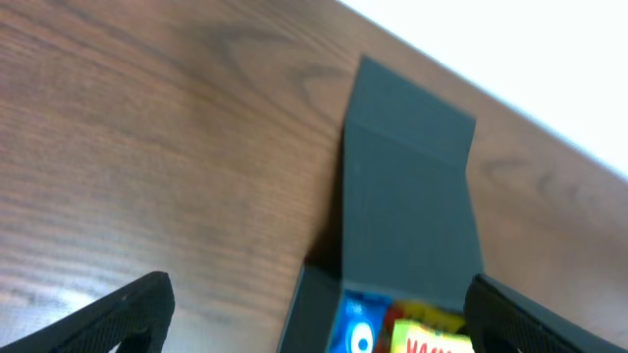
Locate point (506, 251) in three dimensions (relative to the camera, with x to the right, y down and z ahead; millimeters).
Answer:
(286, 112, 475)

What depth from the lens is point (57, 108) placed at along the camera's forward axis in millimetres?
246

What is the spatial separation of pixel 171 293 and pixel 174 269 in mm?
209

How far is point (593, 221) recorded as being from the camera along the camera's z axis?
22.60 inches

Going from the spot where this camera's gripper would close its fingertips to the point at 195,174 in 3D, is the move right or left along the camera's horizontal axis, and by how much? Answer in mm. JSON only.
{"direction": "left", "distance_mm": 109}

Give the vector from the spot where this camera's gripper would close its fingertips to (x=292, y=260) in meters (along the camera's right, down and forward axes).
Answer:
(-0.023, 0.053, 0.236)

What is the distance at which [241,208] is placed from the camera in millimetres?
308

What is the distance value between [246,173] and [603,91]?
50.7cm

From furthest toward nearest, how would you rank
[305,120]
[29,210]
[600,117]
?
[600,117], [305,120], [29,210]

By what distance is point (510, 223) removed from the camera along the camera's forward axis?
0.477m

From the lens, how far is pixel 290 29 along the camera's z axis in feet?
1.063

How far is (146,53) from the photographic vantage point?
270 mm

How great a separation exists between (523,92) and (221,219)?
456mm

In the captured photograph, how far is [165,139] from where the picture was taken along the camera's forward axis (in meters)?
0.278

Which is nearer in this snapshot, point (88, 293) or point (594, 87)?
point (88, 293)

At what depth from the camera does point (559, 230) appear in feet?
1.743

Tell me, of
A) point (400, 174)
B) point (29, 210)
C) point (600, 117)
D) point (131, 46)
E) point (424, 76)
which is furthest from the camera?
point (600, 117)

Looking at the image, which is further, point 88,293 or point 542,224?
point 542,224

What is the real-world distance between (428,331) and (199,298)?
21.7 cm

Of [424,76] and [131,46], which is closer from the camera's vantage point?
[131,46]

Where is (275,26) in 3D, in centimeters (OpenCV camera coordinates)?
(-4.1, -15.0, 31.7)

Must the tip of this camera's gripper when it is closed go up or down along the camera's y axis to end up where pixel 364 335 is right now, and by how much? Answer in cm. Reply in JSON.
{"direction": "down", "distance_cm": 10.3}

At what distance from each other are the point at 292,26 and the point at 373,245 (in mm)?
232

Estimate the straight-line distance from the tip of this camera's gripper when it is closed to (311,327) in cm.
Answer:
22.1

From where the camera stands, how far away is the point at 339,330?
267mm

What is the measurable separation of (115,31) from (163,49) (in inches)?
1.46

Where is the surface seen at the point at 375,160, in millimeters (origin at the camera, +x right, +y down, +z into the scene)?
(65, -18, 354)
